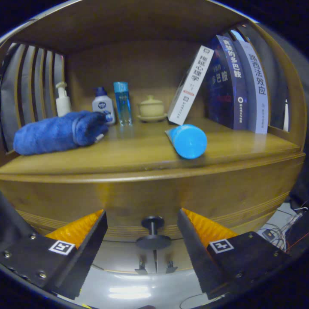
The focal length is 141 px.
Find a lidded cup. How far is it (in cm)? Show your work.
Location: (151, 107)
Opposite edges: (138, 109), (164, 109)
Size in pixels = 164 - 138 = 26 px
Actual size ≈ 6.8 cm
Distance from the camera = focal length × actual size / size in pixels = 141 × 6.8 / 26 = 36.9 cm
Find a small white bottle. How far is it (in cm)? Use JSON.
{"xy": [103, 105], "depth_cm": 36.7}
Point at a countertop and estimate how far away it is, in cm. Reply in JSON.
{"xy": [141, 154], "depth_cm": 15.6}
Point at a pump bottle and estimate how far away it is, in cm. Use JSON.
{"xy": [62, 100], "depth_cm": 32.9}
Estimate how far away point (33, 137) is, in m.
0.18
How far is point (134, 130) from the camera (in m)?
0.29
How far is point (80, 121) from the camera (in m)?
0.20
